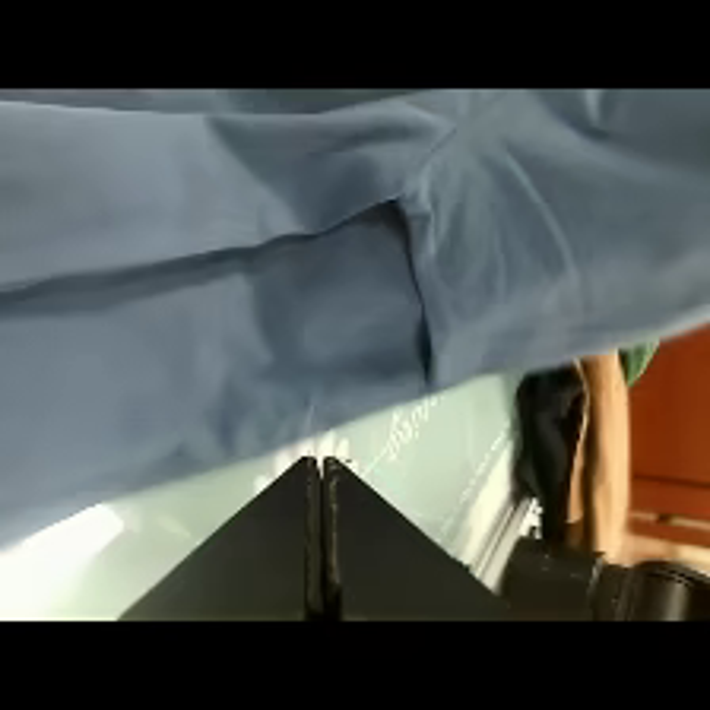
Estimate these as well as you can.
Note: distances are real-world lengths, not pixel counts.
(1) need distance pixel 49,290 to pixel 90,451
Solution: Approximately 2.2 inches.
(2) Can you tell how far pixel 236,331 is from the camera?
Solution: Approximately 12.1 inches.
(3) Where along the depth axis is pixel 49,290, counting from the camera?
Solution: Approximately 9.0 inches.
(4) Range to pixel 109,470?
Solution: Approximately 10.2 inches.
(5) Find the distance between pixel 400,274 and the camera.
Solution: Approximately 16.7 inches.
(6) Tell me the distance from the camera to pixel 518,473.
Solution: Approximately 25.6 inches.
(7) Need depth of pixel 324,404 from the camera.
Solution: Approximately 14.6 inches.
